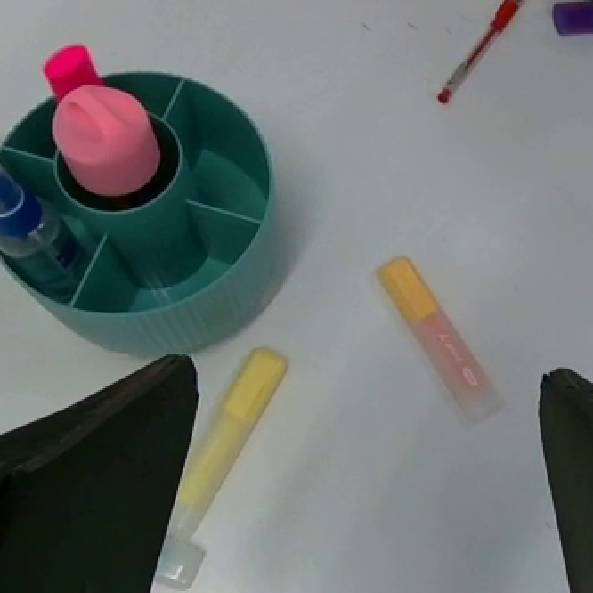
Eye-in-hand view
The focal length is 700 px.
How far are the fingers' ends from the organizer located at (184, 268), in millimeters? 290 mm.
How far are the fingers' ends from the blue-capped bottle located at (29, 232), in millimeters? 249 mm.
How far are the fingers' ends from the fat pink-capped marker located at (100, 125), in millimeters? 219 mm.
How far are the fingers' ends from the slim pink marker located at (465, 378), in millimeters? 289 mm.
